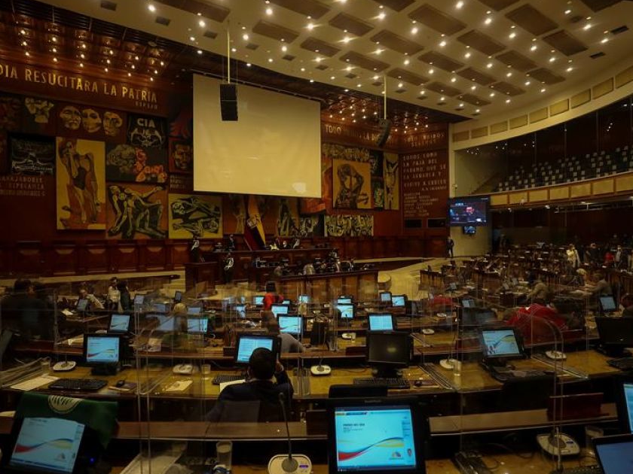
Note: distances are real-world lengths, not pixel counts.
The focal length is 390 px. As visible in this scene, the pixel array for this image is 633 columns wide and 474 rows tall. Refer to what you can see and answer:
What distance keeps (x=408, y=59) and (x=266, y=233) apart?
8.28m

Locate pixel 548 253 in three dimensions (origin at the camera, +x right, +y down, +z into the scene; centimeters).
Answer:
(878, 65, 1518)

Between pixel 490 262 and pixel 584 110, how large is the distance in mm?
6644

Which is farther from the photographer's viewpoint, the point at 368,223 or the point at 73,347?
the point at 368,223

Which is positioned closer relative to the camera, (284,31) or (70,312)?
(70,312)

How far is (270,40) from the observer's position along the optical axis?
1069 cm

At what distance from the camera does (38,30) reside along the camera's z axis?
10291 millimetres

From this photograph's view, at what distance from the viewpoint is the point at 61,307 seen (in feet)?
22.3

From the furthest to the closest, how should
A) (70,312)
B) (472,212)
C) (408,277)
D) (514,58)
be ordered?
(472,212) → (408,277) → (514,58) → (70,312)

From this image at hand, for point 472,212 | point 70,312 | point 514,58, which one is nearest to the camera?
point 70,312

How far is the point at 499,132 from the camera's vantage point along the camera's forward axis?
18.8 metres

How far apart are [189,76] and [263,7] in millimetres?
5823

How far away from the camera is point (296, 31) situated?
10.4 metres

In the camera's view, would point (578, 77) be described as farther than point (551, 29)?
Yes

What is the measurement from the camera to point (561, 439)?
7.93 ft

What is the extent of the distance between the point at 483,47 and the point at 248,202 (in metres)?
9.55

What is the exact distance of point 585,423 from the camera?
8.14 ft

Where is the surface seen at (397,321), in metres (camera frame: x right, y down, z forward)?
(1.30, 1.37, 6.34)

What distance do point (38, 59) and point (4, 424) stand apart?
12809 millimetres

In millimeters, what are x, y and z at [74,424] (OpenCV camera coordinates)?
(-1215, 942, 1890)

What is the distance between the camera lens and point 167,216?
13.6 metres

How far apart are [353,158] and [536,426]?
17624 mm

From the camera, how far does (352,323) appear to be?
266 inches
